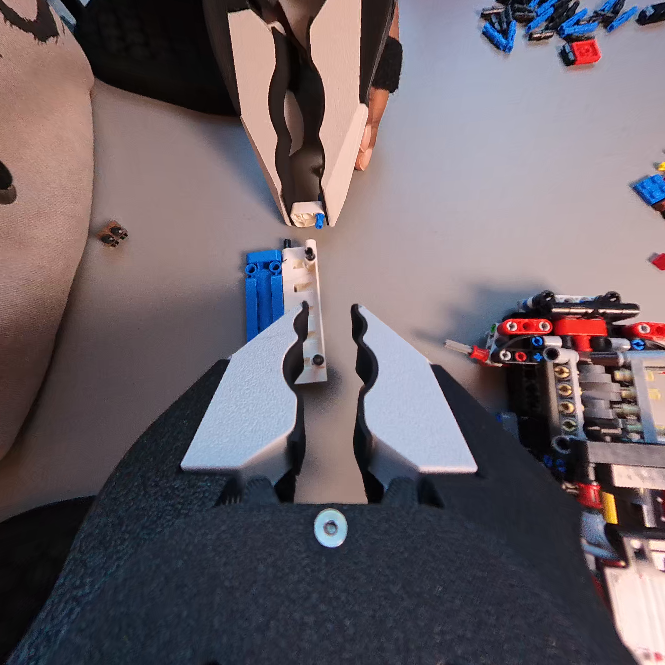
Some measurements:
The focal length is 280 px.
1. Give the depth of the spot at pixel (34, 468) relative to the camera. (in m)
0.172m
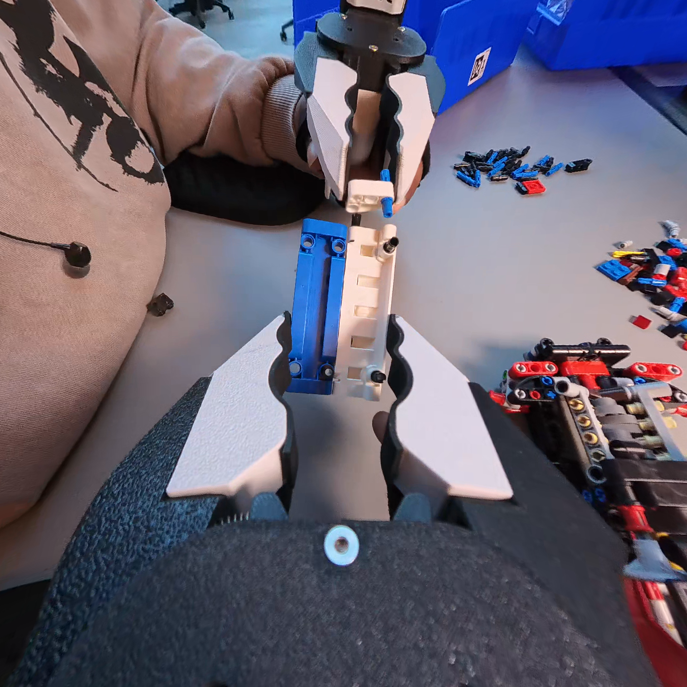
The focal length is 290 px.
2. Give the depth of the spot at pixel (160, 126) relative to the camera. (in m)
0.292m
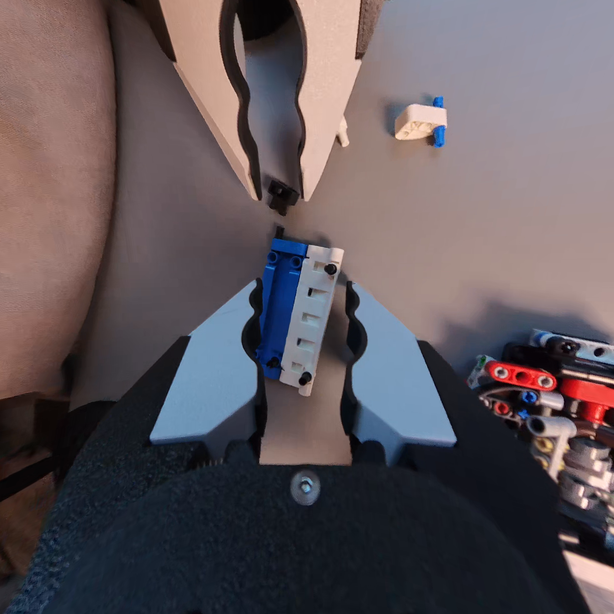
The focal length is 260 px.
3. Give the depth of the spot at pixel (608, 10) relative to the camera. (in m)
0.116m
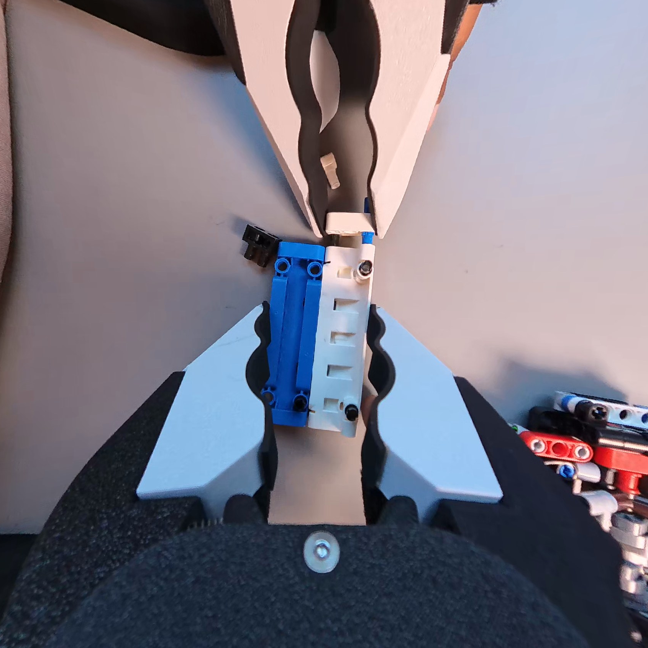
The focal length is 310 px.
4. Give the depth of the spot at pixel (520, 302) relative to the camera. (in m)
0.148m
